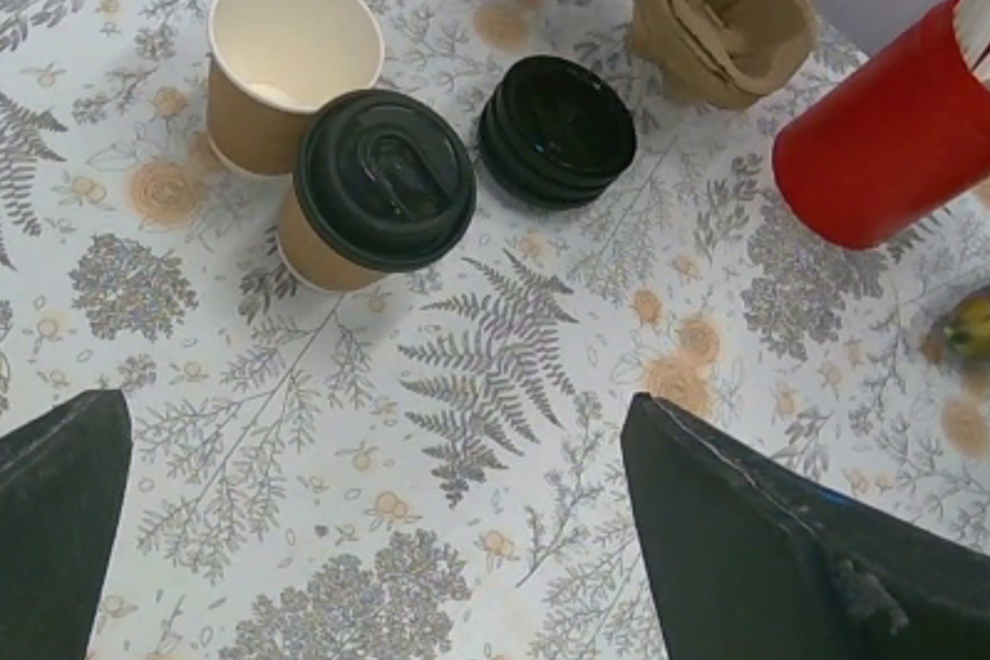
Looking down the gripper's axis, the fingertips are behind the black lid at x=385, y=179 by 24.0 centimetres.
The paper cup at x=296, y=40 lies roughly 37.1 centimetres from the fingertips.
